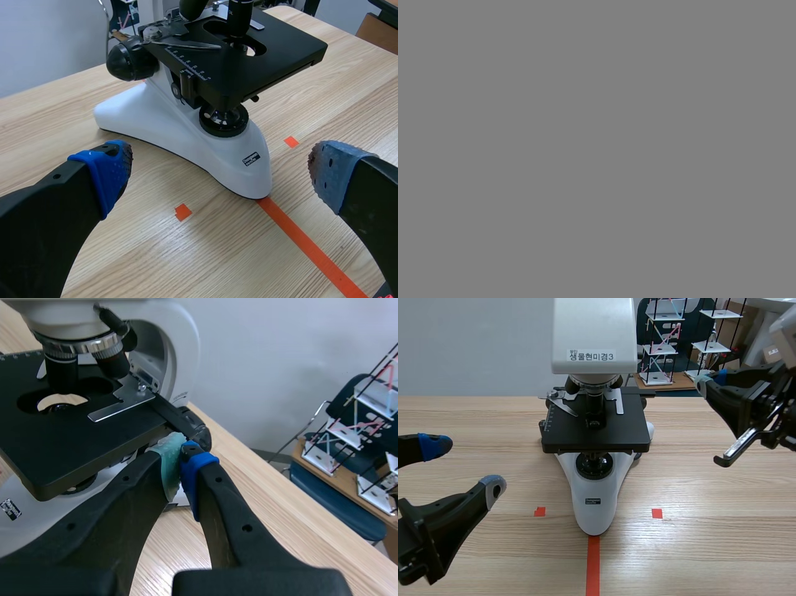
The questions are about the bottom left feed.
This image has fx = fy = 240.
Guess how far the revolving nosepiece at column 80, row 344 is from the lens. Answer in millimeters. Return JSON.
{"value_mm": 150}
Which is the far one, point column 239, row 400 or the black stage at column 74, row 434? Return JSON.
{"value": "point column 239, row 400"}
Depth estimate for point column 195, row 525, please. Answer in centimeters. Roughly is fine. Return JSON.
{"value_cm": 37}
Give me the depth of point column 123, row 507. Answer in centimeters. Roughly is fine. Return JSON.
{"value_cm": 8}
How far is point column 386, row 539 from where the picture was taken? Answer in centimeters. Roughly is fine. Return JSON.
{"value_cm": 105}
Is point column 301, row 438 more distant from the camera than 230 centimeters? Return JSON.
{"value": false}
